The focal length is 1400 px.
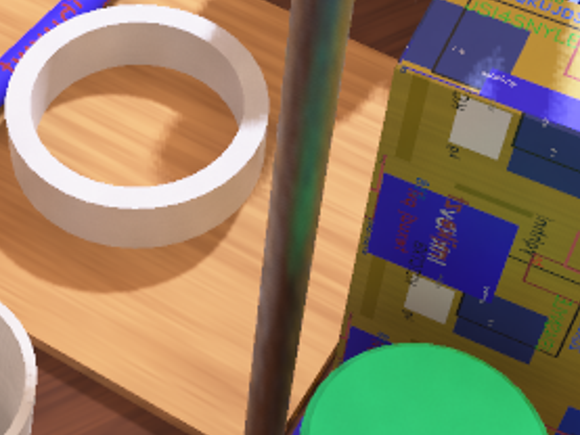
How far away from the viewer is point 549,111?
11.79 inches

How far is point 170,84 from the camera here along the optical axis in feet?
1.737

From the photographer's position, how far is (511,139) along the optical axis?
0.306 meters

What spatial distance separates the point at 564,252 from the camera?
1.076 feet

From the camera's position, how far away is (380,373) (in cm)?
33.4

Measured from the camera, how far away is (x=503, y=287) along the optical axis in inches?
13.71
